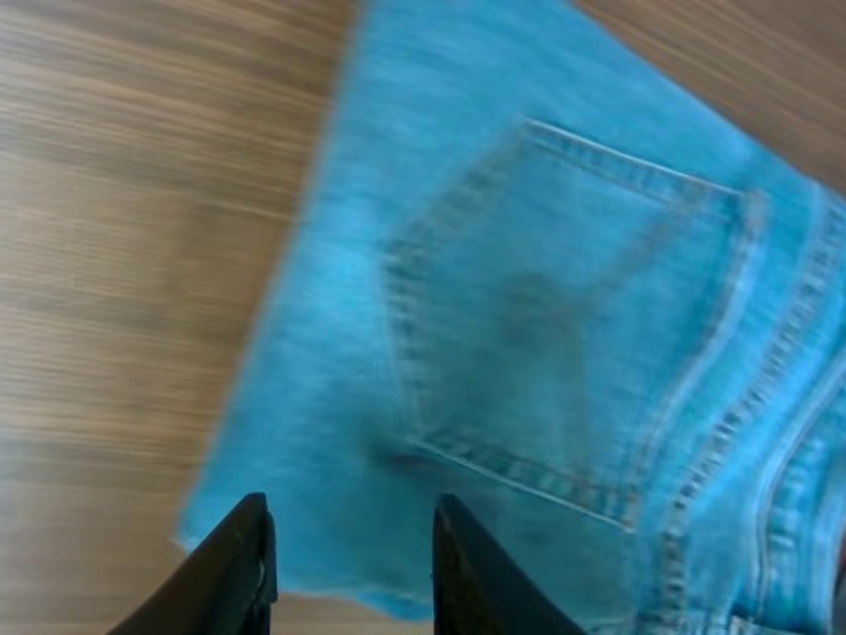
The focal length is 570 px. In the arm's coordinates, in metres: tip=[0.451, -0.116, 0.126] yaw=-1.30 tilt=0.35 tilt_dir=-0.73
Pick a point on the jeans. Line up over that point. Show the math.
Jeans: at (589, 334)
Where the gripper would land: (253, 313)
Gap right in the picture ~ 0.160 m
Gap up in the picture ~ -0.023 m
Picture right, in the arm's axes = (cos(yaw), sin(yaw)) = (cos(-1.30), sin(-1.30)) = (0.267, -0.964)
Picture up, in the arm's axes = (-sin(yaw), cos(yaw)) = (0.964, 0.267)
Move = gap right * picture right + gap up * picture up = 0.160 * (0.267, -0.964) + (-0.023) * (0.964, 0.267) = (0.021, -0.160) m
Goal = tip + move = (0.451, -0.116) + (0.021, -0.160) = (0.472, -0.276) m
Length of the move = sqrt(0.021**2 + (-0.160)**2) = 0.161 m
Lined up already (within 0.02 m)? 0.161 >= 0.02, so no
